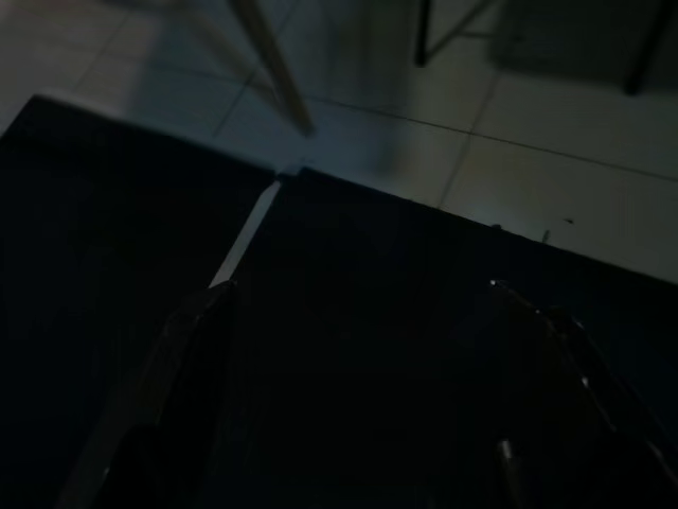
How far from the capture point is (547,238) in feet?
2.472

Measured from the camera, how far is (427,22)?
879 millimetres

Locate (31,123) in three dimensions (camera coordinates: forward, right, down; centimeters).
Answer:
(121.7, -88.0, -36.7)

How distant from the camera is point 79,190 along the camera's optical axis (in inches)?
41.18

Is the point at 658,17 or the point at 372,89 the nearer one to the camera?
the point at 658,17

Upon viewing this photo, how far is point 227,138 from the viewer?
980 mm

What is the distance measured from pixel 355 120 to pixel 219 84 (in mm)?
379

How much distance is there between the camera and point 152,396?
0.216 ft

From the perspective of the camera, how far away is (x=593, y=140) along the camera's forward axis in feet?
2.633

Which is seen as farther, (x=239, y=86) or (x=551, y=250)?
(x=239, y=86)

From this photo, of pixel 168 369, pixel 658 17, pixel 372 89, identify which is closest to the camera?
pixel 168 369

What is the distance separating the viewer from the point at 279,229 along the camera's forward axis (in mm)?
855

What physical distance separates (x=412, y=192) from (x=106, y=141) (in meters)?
0.795

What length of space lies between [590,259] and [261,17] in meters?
0.692

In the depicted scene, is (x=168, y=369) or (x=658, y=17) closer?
(x=168, y=369)

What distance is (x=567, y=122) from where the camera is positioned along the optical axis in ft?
2.701

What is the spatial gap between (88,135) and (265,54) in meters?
0.645

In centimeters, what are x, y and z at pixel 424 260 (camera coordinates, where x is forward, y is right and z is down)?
(76.9, 14.5, 1.2)

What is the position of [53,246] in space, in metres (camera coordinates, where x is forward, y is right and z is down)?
(0.994, -0.667, -0.016)

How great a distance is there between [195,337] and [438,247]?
72.7 cm

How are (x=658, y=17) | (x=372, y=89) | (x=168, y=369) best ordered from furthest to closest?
(x=372, y=89) → (x=658, y=17) → (x=168, y=369)

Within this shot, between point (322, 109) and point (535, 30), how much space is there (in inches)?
18.79

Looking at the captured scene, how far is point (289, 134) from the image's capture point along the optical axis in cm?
94.2
